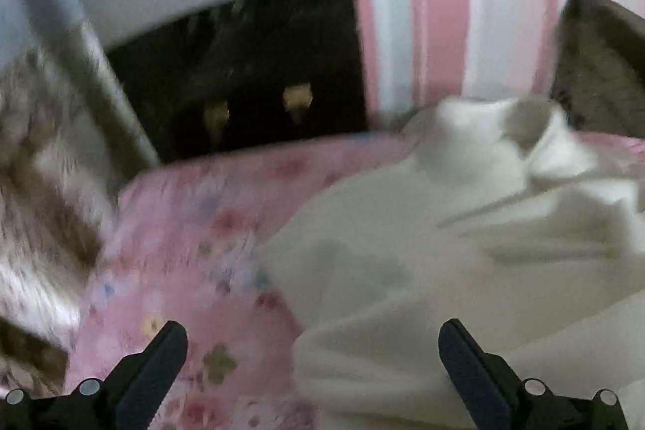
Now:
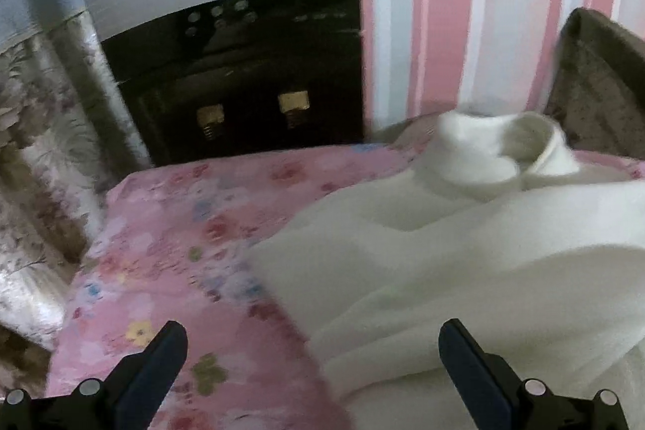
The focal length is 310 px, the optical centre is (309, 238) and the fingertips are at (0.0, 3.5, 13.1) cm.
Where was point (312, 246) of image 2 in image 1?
[313, 236]
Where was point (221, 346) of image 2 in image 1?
[231, 335]
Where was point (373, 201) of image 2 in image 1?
[377, 190]
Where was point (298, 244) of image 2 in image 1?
[303, 237]
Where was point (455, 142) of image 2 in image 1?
[455, 129]
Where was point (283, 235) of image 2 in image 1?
[289, 229]
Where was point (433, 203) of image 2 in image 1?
[436, 191]
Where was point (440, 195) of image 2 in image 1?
[443, 182]
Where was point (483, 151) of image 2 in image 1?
[483, 137]
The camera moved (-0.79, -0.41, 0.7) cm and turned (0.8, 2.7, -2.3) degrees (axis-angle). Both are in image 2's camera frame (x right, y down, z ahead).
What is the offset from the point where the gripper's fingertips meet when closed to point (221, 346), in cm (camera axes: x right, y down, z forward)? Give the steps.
Same point in image 1: (231, 335)
Lens distortion: too large to triangulate
Depth by eye: about 20.2 cm
Right of the camera: about -6.2 cm
Down from the camera: about 7.5 cm
From the fingertips = (right, down, depth) - fingertips = (-6.2, 7.5, 20.2) - (0.0, 3.5, 13.1) = (-6.2, 4.0, 7.1) cm
Would the fingertips close on that exact spot? no
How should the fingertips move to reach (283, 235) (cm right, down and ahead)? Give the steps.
Same point in image 1: (289, 229)
Lens distortion: small
Corrected for the turn = (289, 229) rotated by (-0.8, -2.7, 2.3) degrees = (275, 232)
Parallax in x = 275 - 283 = -8 px, too small to triangulate
Depth by eye: about 22.8 cm
Right of the camera = (x - centre x) * depth / focal length = (283 - 309) * 22.8 / 310 = -1.9 cm
Down from the camera = (y - centre y) * depth / focal length = (235 - 238) * 22.8 / 310 = -0.2 cm
From the fingertips = (right, down, depth) - fingertips = (-1.9, -0.2, 22.8) - (0.0, 3.5, 13.1) = (-1.9, -3.7, 9.7) cm
Would the fingertips close on that exact spot? no
